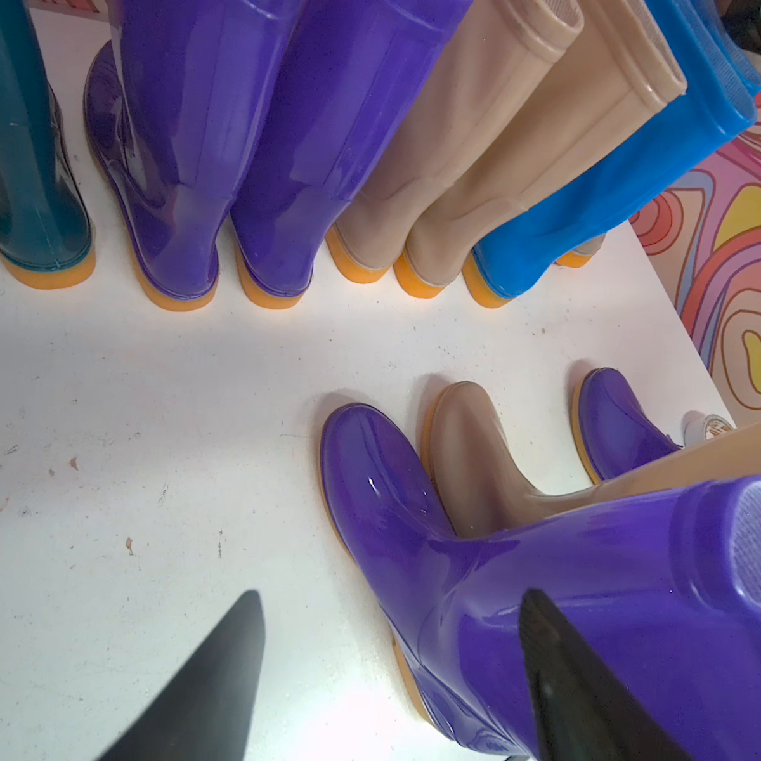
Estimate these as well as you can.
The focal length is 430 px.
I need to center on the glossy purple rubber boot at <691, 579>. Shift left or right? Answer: Right.
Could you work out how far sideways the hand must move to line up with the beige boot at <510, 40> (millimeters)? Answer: Right: 63 millimeters.
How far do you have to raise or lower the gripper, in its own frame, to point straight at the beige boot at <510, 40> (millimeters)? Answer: Up: 134 millimeters.
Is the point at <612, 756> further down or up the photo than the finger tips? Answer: Down.
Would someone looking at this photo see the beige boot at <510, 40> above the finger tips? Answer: Yes.
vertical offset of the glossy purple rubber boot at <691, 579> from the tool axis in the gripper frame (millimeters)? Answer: Down: 20 millimeters.
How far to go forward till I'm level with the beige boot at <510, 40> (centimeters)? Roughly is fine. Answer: 21 centimeters.
